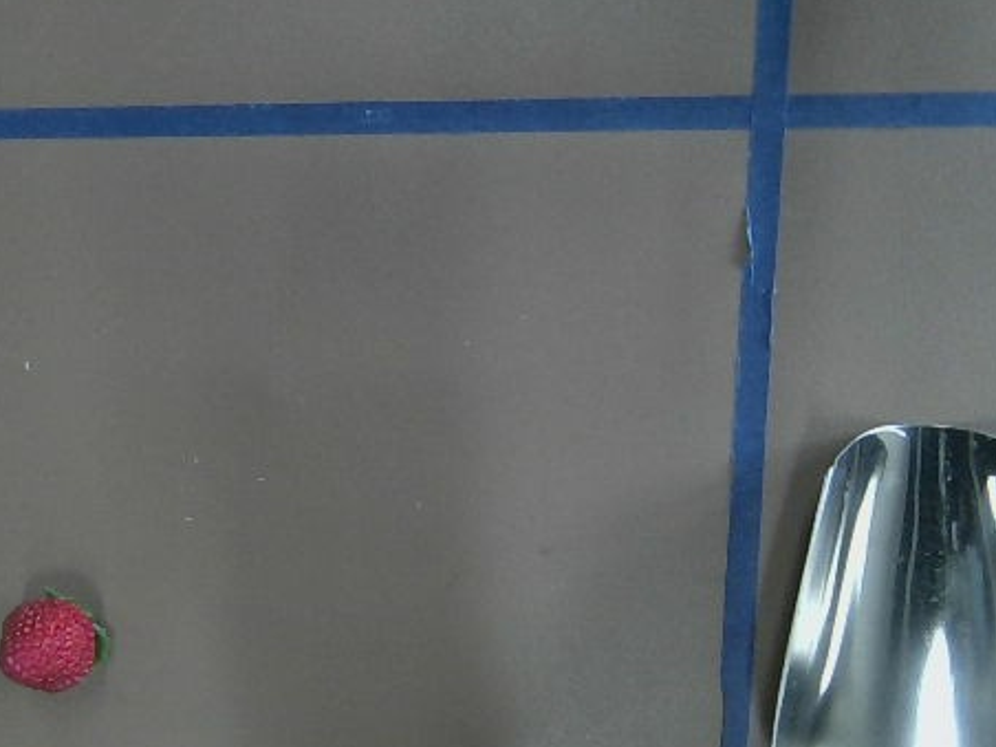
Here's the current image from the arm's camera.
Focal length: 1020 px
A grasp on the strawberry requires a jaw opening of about 3.2 cm.
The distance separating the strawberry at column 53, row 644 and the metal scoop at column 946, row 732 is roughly 28.0 cm.
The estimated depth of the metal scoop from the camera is 30.4 cm.
